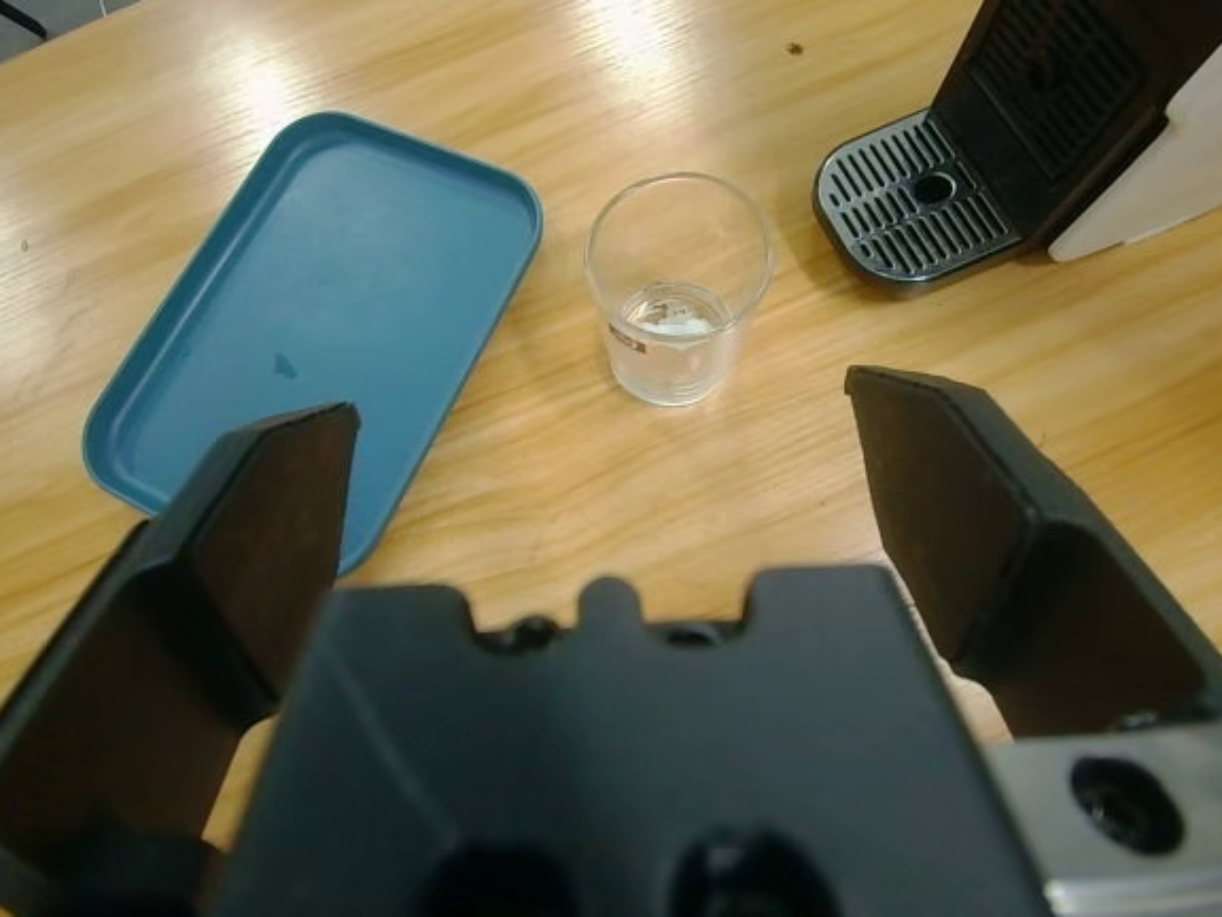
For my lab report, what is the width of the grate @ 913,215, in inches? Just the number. 2.9
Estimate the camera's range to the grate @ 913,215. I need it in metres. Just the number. 0.299
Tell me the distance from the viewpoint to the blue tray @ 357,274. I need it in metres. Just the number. 0.342
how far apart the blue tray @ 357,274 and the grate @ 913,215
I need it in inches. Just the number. 11.2
